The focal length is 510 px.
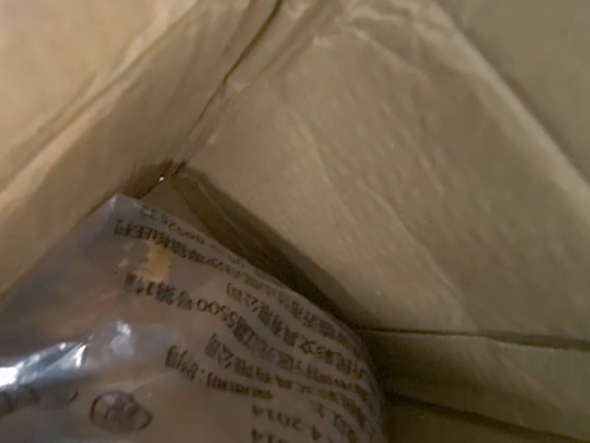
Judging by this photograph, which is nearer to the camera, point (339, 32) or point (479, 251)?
point (339, 32)

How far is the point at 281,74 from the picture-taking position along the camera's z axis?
0.111m

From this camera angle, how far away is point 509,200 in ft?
0.339

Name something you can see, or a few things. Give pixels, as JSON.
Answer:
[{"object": "clear printed plastic bag", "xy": [171, 410]}]

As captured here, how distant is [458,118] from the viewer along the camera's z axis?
97 millimetres

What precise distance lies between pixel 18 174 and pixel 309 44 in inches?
2.36

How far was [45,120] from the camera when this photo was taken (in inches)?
2.30

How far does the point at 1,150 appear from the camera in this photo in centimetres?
5.5

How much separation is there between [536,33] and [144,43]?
5.1 centimetres

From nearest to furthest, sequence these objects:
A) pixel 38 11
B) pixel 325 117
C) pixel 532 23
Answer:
1. pixel 38 11
2. pixel 532 23
3. pixel 325 117

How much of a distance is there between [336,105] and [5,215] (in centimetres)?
6.8

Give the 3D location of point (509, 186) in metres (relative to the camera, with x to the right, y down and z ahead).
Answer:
(0.032, -0.004, 0.101)

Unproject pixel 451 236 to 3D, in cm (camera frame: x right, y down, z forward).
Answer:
(2.9, 0.4, 12.0)

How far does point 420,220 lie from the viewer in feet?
0.400

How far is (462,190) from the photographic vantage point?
0.108 meters

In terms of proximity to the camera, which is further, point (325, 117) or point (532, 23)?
point (325, 117)

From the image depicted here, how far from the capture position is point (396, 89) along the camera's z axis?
3.89 inches

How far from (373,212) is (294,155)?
2.1 cm
